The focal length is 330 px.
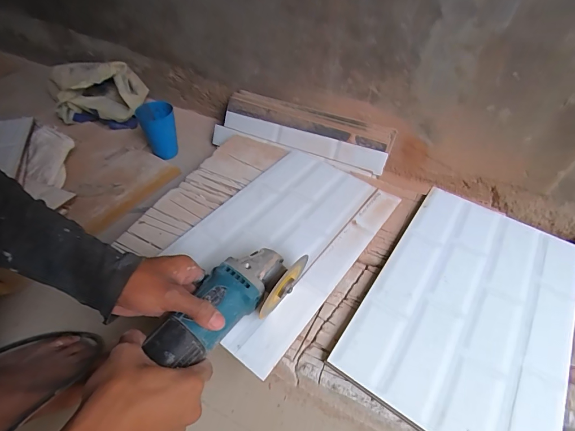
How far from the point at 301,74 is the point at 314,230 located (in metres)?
0.364

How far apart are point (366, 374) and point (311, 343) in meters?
0.078

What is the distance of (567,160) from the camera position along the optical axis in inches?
23.08

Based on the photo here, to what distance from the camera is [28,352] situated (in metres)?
0.453

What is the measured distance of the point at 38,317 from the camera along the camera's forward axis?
0.519 m

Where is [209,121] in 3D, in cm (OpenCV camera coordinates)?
(-21.6, -26.1, 89.9)

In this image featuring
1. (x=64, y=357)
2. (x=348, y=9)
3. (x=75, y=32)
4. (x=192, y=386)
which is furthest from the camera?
(x=75, y=32)

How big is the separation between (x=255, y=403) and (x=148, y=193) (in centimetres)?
45.7

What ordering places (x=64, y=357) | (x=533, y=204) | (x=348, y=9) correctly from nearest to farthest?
(x=64, y=357) < (x=348, y=9) < (x=533, y=204)

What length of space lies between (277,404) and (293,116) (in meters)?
0.563

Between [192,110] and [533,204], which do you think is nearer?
[533,204]

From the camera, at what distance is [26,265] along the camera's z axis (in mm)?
336

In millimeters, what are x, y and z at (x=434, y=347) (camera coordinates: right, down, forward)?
(187, 168, 415)

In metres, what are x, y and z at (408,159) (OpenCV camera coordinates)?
(0.267, -0.123, 0.722)

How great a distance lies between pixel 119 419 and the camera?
260 mm

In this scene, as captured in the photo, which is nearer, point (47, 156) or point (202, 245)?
point (202, 245)

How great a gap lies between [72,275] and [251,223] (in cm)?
27.8

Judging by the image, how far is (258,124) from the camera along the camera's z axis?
2.484ft

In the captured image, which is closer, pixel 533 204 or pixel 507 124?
pixel 507 124

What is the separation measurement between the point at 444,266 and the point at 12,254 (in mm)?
545

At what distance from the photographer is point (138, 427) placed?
26.7cm

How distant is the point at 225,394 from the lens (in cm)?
45.1

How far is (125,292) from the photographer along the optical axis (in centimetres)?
33.5
